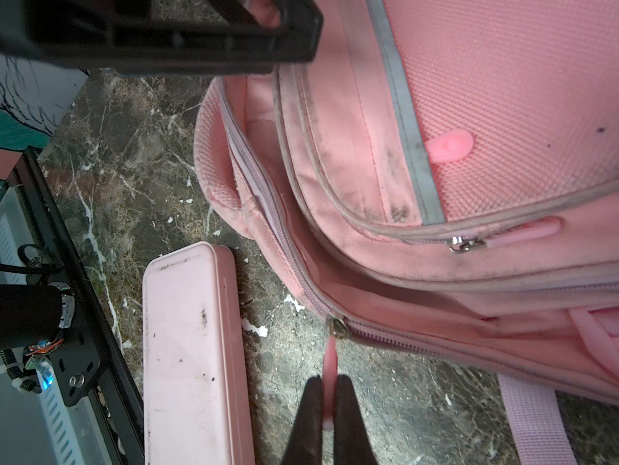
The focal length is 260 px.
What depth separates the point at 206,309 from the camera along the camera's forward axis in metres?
0.212

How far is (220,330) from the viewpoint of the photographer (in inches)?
8.12

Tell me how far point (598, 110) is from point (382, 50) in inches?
3.90

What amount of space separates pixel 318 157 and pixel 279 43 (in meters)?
0.059

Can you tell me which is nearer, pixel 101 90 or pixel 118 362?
pixel 118 362

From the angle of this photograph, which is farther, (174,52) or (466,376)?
(466,376)

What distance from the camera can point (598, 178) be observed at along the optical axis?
0.092m

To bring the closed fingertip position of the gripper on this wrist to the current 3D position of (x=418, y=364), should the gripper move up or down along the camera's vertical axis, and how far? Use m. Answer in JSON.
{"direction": "down", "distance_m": 0.029}

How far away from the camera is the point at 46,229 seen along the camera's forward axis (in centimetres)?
40.0

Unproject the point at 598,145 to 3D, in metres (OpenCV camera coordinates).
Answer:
(0.111, -0.031, 0.094)

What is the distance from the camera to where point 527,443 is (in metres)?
0.136

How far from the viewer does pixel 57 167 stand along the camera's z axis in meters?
0.421

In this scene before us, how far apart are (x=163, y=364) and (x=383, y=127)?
23.6 cm

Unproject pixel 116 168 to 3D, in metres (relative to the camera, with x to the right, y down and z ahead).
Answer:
(-0.250, -0.077, 0.357)

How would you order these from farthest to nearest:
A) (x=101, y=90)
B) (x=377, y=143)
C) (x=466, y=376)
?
(x=101, y=90) → (x=466, y=376) → (x=377, y=143)

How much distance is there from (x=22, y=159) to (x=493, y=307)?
2.280 feet

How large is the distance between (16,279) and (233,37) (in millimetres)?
532

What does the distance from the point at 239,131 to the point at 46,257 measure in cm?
38.0

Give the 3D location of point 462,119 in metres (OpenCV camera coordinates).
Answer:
(0.072, -0.049, 0.119)

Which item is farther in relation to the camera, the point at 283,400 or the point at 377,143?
the point at 283,400

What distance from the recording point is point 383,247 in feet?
0.424

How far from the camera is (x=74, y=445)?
0.940ft

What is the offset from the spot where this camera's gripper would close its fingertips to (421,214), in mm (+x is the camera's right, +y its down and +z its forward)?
(47, -61, 25)

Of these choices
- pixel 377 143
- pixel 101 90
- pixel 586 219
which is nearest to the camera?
pixel 586 219

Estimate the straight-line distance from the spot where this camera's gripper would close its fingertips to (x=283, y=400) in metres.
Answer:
0.133

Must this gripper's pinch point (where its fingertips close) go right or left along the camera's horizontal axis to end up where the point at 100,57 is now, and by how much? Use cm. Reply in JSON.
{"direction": "left", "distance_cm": 5.5}

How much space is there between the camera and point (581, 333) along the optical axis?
107 mm
